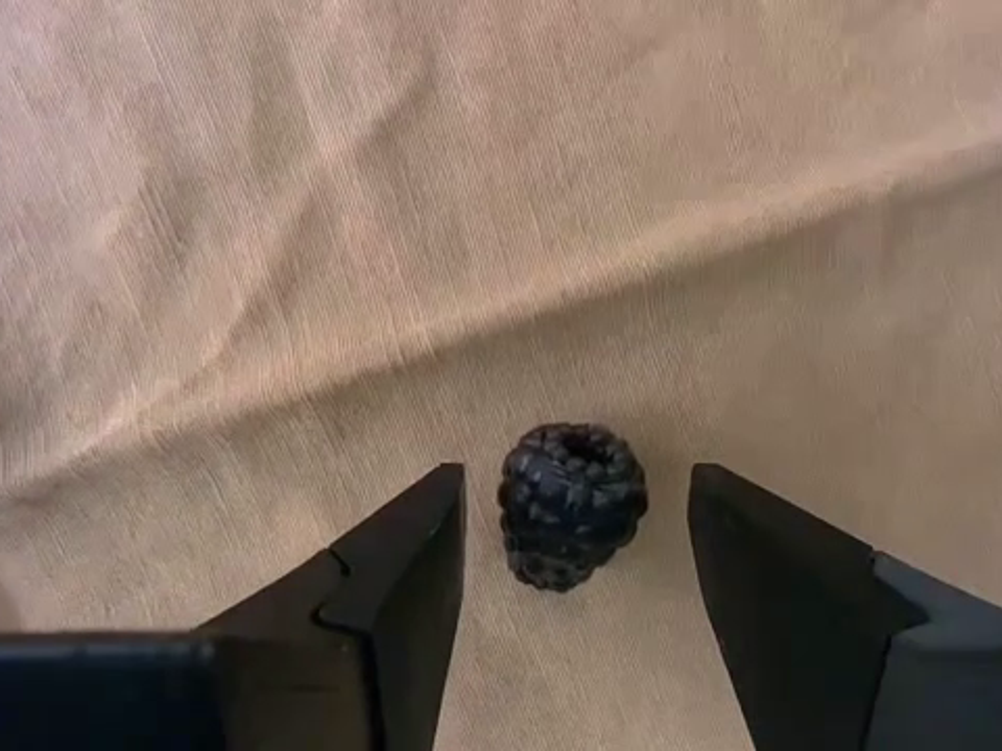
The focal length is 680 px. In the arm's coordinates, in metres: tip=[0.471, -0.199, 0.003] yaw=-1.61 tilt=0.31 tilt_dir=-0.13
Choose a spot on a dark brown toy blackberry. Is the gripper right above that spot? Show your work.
Dark brown toy blackberry: at (570, 507)
Going straight down, the gripper lands at: (590, 499)
Error right in the image ≈ -0.004 m
Error up in the image ≈ 0.001 m
Image right, in the arm's axes = (cos(yaw), sin(yaw)) = (cos(-1.61), sin(-1.61)) = (-0.039, -0.999)
Image up, in the arm's axes = (-sin(yaw), cos(yaw)) = (0.999, -0.039)
Move = error right × image right + error up × image up = -0.004 × (-0.039, -0.999) + 0.001 × (0.999, -0.039) = (0.001, 0.004) m
New position = tip + move = (0.471, -0.199) + (0.001, 0.004) = (0.472, -0.195) m
Distance to move = √(0.001² + 0.004²) = 0.004 m
Lined up (within 0.02 m)? 0.004 < 0.02, so yes
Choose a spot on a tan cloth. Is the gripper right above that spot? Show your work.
Tan cloth: at (485, 209)
Going straight down, the gripper lands at: (590, 499)
Error right in the image ≈ -0.017 m
Error up in the image ≈ 0.047 m
Image right, in the arm's axes = (cos(yaw), sin(yaw)) = (cos(-1.61), sin(-1.61)) = (-0.039, -0.999)
Image up, in the arm's axes = (-sin(yaw), cos(yaw)) = (0.999, -0.039)
Move = error right × image right + error up × image up = -0.017 × (-0.039, -0.999) + 0.047 × (0.999, -0.039) = (0.048, 0.015) m
New position = tip + move = (0.471, -0.199) + (0.048, 0.015) = (0.519, -0.184) m
Distance to move = √(0.048² + 0.015²) = 0.050 m
Lined up (within 0.02 m)? 0.050 ≥ 0.02, so no
